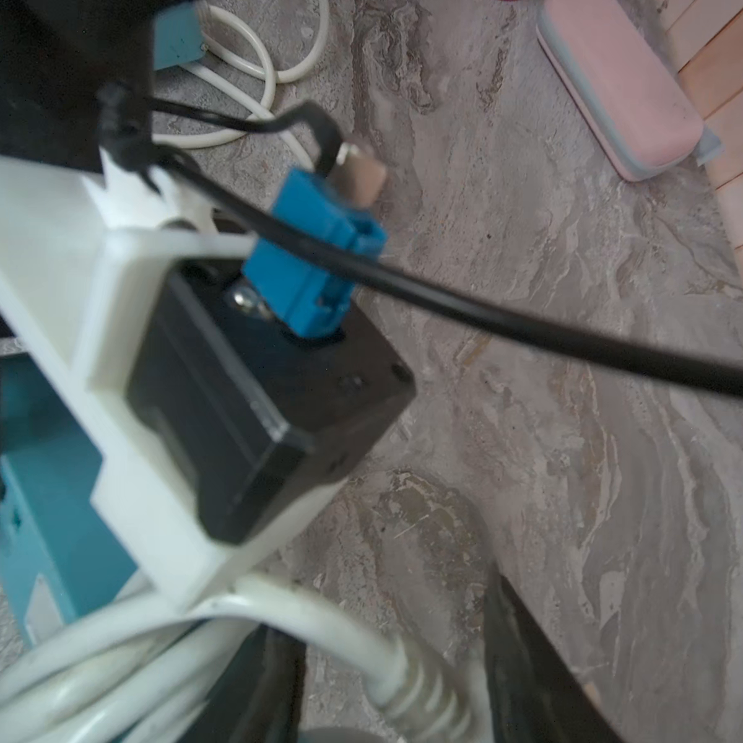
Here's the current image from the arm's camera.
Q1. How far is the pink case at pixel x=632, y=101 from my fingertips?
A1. 417 millimeters

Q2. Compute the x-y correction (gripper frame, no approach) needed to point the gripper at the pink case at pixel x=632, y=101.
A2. right: 195 millimeters, then up: 119 millimeters

